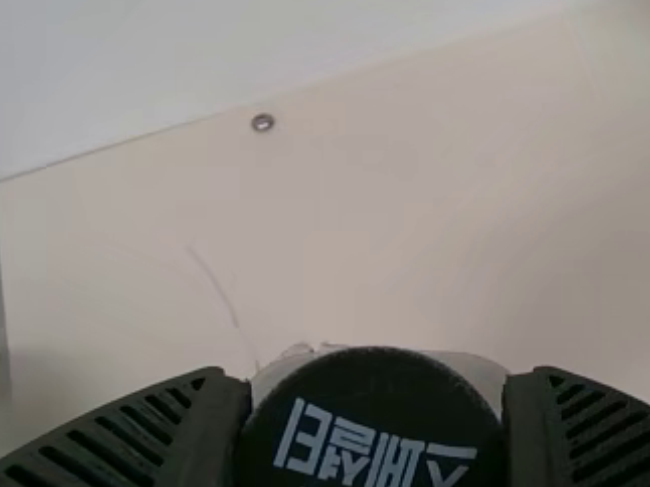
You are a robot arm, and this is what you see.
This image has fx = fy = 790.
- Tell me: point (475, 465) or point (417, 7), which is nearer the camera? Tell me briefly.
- That's point (475, 465).
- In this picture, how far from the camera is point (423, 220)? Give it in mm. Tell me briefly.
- Depth: 452 mm.
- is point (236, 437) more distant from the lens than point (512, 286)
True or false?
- false
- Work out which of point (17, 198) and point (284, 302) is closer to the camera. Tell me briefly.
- That's point (284, 302).
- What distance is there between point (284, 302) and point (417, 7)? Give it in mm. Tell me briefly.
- My estimate is 207 mm.
